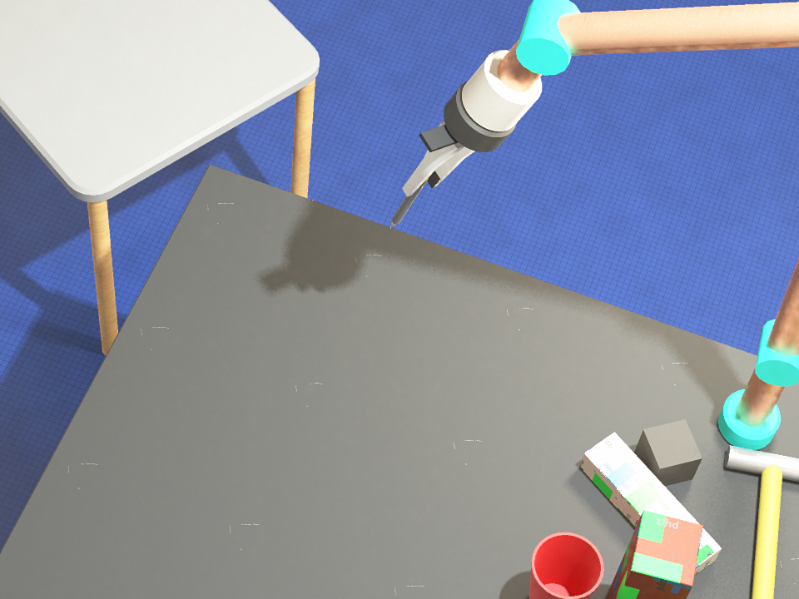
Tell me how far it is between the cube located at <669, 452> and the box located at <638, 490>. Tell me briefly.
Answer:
That's roughly 0.06m.
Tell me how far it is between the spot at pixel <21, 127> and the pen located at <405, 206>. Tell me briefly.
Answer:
That's roughly 0.84m.
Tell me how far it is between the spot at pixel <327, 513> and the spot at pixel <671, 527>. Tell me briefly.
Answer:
That's roughly 0.42m.
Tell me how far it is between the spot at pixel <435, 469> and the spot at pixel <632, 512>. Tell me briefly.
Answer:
That's roughly 0.24m.
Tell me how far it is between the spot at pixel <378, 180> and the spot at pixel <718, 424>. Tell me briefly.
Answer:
That's roughly 1.14m.
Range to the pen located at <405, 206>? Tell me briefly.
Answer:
Somewhere near 2.10m.
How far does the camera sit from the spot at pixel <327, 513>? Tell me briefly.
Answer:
The camera is 2.19m from the spot at pixel <327, 513>.
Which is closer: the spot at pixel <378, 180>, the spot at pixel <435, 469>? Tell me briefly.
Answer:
Closer: the spot at pixel <435, 469>
